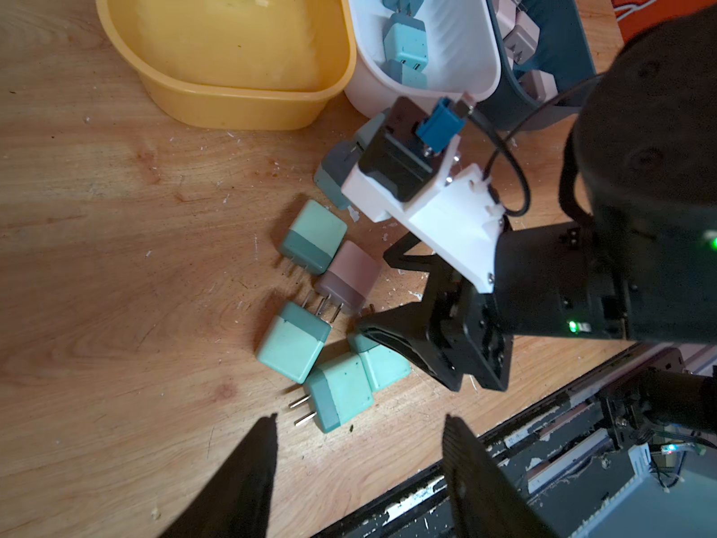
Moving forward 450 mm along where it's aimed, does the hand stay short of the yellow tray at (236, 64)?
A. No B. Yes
A.
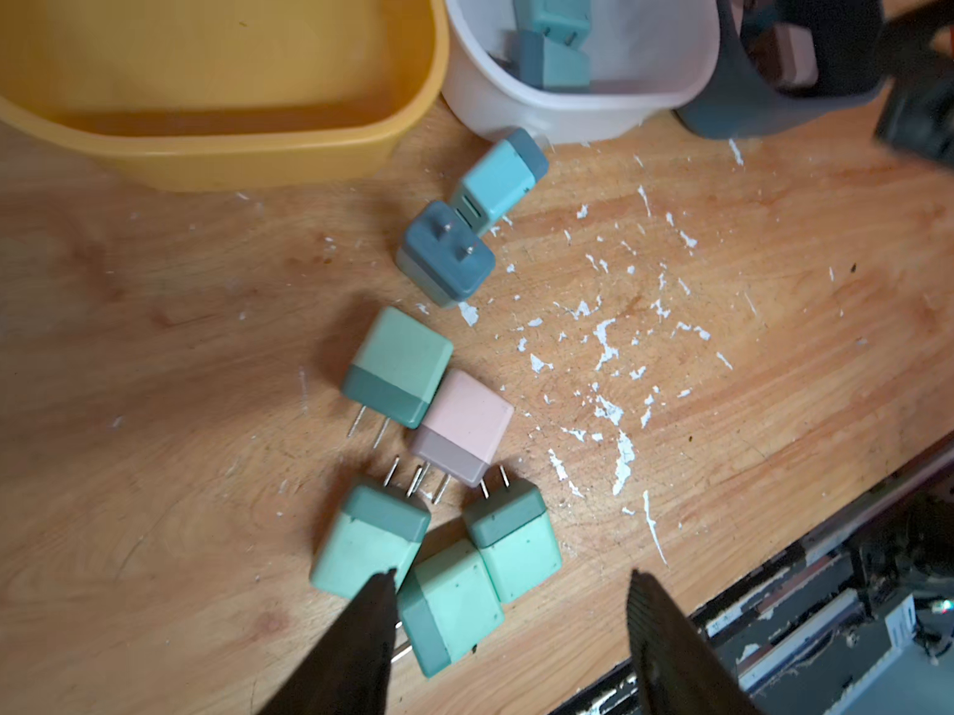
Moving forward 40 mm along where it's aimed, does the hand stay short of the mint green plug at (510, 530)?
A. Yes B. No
A.
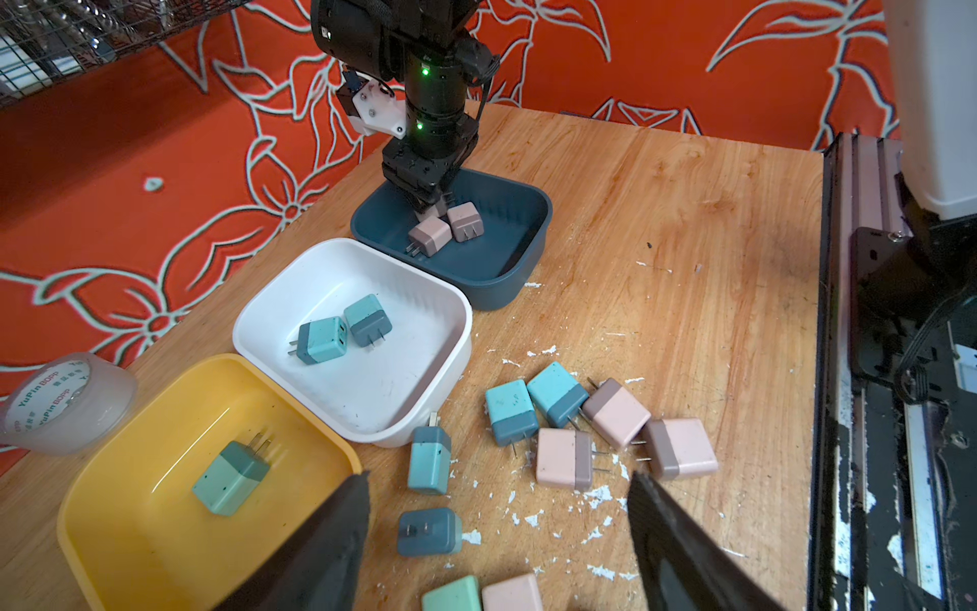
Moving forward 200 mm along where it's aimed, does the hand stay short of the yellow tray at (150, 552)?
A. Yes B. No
B.
